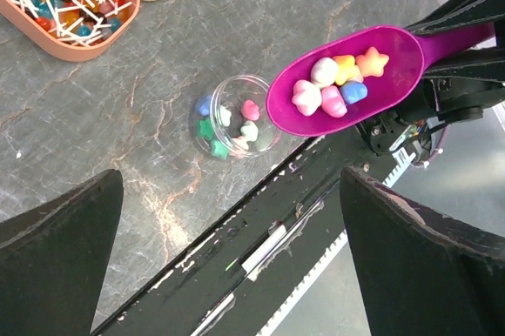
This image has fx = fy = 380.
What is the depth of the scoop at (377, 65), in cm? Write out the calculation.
Real size ≈ 5.7 cm
Edge pixels: (362, 31), (395, 103)
Size in the image = √((395 - 362)² + (103 - 31)²) = 79 px
Depth = focal length × real size / size in the image = 380 × 5.7 / 79 = 27.4 cm
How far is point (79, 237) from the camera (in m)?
0.107
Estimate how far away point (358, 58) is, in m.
0.276
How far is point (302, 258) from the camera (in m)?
0.436
